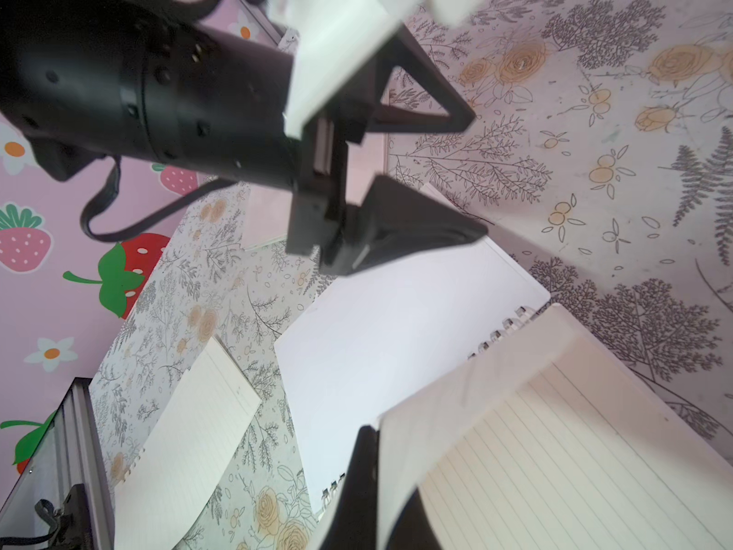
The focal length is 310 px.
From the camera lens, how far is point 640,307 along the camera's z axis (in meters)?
0.165

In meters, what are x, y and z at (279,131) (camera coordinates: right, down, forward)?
(-0.037, -0.057, 0.131)

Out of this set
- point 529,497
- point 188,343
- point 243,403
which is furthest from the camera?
point 188,343

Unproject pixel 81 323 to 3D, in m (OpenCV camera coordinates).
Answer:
(-0.510, 0.081, 0.572)

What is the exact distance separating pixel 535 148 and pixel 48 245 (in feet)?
2.286

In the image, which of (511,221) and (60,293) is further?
(60,293)

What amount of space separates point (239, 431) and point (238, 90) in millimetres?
294

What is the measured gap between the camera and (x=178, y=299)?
47.6cm

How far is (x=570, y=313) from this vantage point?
0.183m

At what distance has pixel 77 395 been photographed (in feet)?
1.865

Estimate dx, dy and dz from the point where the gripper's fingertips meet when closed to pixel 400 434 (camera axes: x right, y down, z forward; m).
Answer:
(0.016, 0.041, 0.091)

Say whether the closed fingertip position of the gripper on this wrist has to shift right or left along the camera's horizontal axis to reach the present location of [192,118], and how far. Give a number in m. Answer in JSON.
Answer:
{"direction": "left", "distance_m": 0.074}

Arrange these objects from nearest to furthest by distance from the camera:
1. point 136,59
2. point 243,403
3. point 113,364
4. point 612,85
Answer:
point 136,59
point 612,85
point 243,403
point 113,364

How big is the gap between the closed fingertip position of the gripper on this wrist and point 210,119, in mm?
130

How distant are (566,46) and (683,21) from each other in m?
0.069

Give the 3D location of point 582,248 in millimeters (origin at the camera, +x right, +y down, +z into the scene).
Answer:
(138, -16, 191)

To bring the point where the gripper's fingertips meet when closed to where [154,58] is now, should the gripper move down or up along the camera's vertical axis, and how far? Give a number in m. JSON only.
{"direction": "up", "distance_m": 0.123}

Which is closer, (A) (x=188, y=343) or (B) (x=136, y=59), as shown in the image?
(B) (x=136, y=59)

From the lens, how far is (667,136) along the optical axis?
0.183 meters

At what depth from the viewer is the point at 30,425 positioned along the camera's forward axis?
0.576 metres

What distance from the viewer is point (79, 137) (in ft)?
0.419

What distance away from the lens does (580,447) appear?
0.153m

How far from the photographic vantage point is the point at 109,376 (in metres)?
0.525

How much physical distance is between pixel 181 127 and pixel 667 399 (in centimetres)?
25.3

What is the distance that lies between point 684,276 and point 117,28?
27.7cm

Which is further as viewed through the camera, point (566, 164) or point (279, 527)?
point (279, 527)

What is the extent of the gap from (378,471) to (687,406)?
6.63 inches
